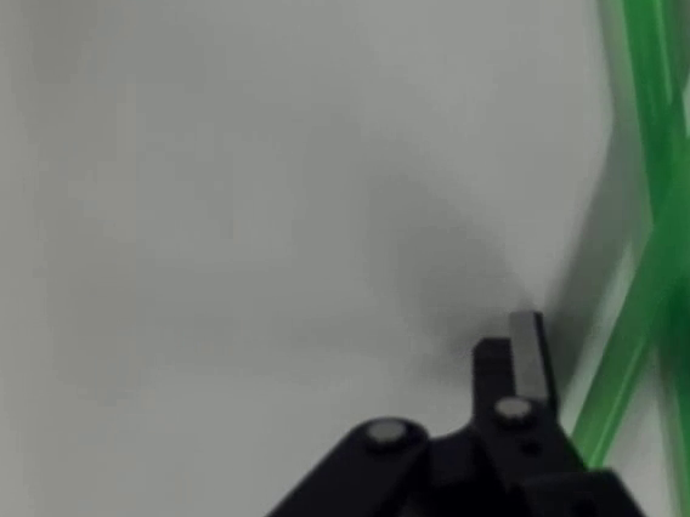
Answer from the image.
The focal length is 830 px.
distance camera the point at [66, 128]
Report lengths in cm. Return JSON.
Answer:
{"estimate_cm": 15.5}
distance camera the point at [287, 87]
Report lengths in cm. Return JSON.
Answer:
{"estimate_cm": 14.8}
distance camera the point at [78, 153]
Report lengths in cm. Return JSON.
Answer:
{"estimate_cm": 15.6}
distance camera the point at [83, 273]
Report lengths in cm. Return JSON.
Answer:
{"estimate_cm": 16.5}
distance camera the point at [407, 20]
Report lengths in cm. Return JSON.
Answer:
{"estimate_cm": 14.2}
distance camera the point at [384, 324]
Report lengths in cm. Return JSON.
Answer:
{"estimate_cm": 16.3}
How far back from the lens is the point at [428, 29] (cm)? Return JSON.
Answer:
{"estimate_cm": 14.2}
